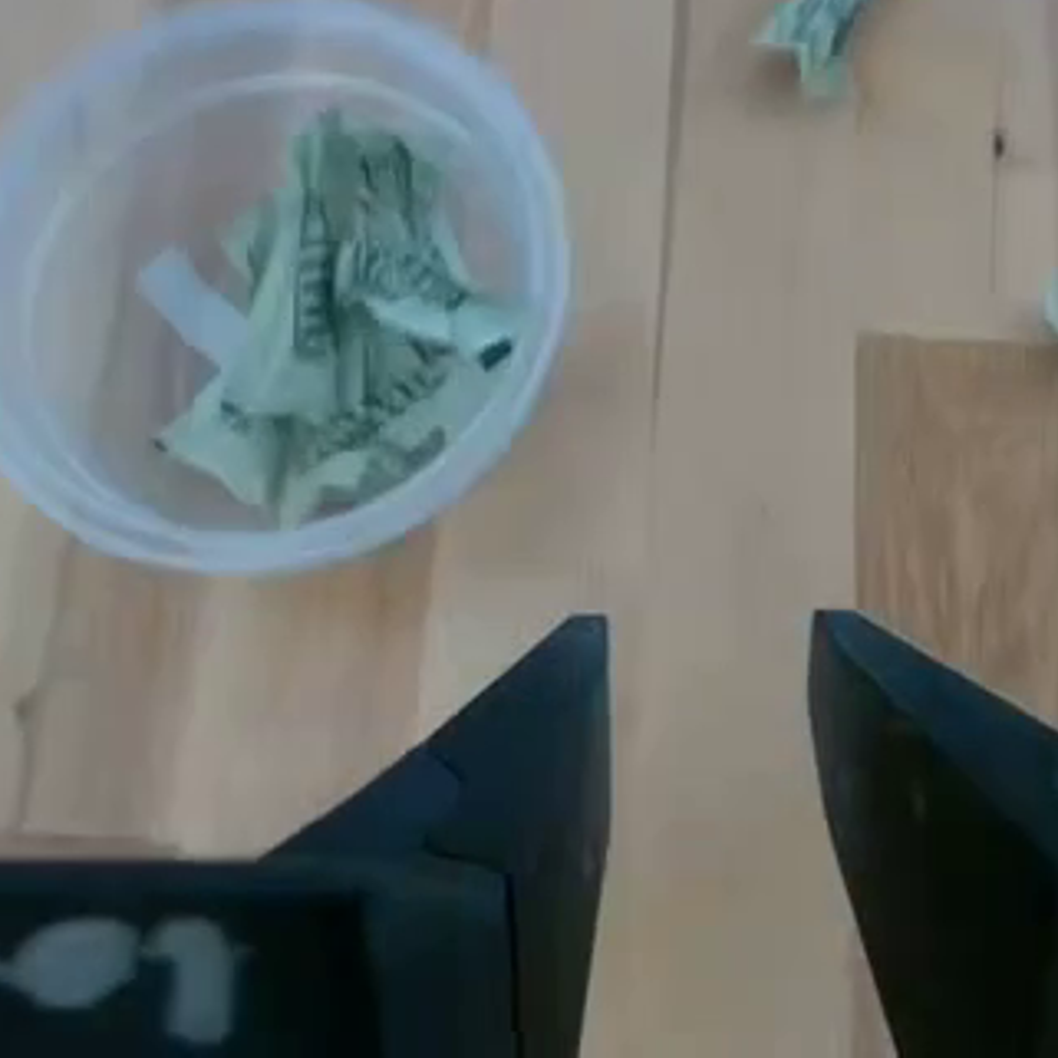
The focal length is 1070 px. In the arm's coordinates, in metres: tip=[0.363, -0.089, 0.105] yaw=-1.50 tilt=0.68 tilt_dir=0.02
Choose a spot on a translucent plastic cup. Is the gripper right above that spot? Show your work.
Translucent plastic cup: at (136, 153)
Where the gripper would land: (659, 750)
Gap right in the picture ≈ -0.102 m
Gap up in the picture ≈ 0.108 m
Picture right, in the arm's axes = (cos(yaw), sin(yaw)) = (cos(-1.50), sin(-1.50)) = (0.071, -0.997)
Picture up, in the arm's axes = (-sin(yaw), cos(yaw)) = (0.997, 0.071)
Move = gap right × picture right + gap up × picture up = -0.102 × (0.071, -0.997) + 0.108 × (0.997, 0.071) = (0.100, 0.109) m
New position = tip + move = (0.363, -0.089) + (0.100, 0.109) = (0.463, 0.020) m
Length of the move = √(0.100² + 0.109²) = 0.148 m
Lined up (within 0.02 m)? 0.148 ≥ 0.02, so no
